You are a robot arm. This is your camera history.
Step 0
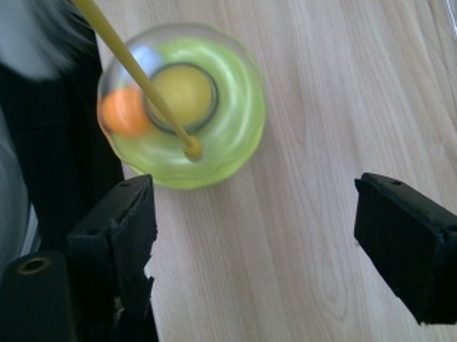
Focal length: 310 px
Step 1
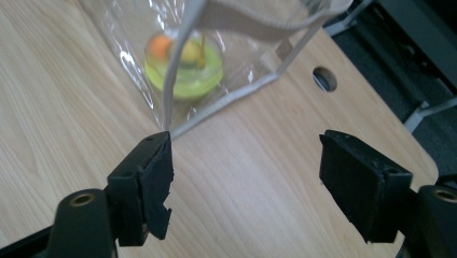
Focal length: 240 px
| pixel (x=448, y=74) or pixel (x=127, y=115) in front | pixel (x=127, y=115) |
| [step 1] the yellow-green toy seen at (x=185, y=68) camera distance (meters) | 0.243 |
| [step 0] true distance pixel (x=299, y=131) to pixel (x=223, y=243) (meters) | 0.093 |
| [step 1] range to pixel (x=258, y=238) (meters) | 0.265 |
